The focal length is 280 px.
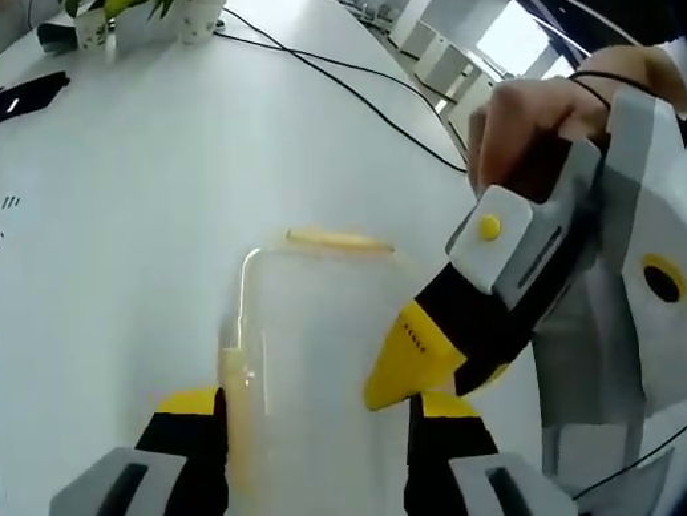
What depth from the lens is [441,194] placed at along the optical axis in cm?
35.7

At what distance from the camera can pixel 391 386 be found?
0.368ft

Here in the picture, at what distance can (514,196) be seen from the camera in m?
0.081

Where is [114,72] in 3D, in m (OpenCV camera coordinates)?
(-0.311, -0.267, 0.227)

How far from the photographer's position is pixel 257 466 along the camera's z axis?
135 mm

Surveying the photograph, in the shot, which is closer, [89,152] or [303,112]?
[89,152]

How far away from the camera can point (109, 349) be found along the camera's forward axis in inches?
4.96

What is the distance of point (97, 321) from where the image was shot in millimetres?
129

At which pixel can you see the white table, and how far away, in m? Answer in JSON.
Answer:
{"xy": [98, 226], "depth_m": 0.154}

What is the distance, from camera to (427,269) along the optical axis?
276mm

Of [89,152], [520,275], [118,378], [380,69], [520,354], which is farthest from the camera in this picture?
[380,69]

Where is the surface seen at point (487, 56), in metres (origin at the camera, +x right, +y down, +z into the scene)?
(2.343, -3.148, 3.142)

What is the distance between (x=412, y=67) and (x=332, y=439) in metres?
4.066

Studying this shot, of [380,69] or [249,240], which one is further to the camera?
[380,69]

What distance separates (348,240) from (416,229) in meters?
0.091

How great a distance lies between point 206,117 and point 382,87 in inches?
14.04

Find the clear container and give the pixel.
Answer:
(311, 398)

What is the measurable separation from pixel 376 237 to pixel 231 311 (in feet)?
0.491

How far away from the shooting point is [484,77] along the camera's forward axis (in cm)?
199.9
